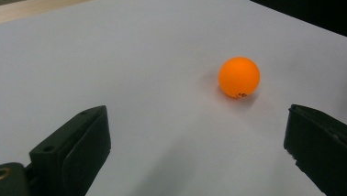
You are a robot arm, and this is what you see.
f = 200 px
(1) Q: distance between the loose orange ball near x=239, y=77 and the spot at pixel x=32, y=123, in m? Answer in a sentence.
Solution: The Euclidean distance from the loose orange ball near x=239, y=77 to the spot at pixel x=32, y=123 measures 0.180 metres.
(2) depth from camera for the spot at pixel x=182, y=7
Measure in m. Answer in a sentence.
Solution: The spot at pixel x=182, y=7 has a depth from the camera of 0.332 metres.
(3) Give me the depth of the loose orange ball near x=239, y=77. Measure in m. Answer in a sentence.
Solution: From the look of it, the loose orange ball near x=239, y=77 is 0.180 metres from the camera.
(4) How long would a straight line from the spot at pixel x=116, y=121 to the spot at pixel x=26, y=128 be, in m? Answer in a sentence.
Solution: The estimated distance from the spot at pixel x=26, y=128 to the spot at pixel x=116, y=121 is 0.070 metres.
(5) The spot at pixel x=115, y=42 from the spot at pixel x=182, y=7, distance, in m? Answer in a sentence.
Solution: Measured in 3D, the distance from the spot at pixel x=115, y=42 to the spot at pixel x=182, y=7 is 0.146 metres.
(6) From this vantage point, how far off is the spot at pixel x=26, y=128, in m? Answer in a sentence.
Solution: Seen from the camera, the spot at pixel x=26, y=128 lies at a depth of 0.159 metres.
